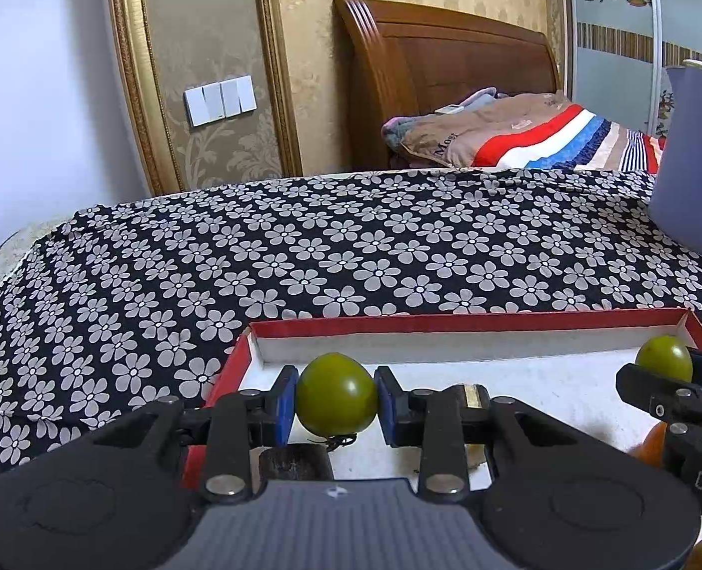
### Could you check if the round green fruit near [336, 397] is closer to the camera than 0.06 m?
no

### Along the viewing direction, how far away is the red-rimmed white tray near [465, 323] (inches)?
Its depth is about 8.4 in.

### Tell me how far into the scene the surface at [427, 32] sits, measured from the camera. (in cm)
Maybe 109.5 cm.

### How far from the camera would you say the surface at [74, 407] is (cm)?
Looks like 20.8 cm.

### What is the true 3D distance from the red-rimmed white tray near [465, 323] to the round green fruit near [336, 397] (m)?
approx 0.110 m

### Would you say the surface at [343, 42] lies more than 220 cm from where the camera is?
no

